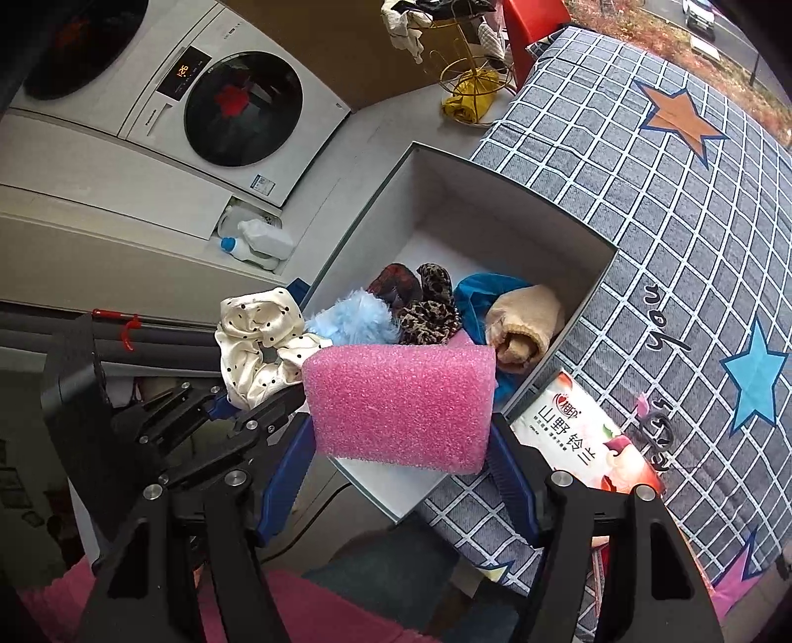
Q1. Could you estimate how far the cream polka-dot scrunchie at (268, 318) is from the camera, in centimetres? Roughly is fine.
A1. 17

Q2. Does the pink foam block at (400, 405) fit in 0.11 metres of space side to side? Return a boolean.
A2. True

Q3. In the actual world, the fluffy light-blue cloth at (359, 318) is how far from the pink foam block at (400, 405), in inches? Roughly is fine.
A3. 6

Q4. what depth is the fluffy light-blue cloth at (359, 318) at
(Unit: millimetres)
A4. 246

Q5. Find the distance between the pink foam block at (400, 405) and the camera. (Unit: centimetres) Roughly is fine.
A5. 10

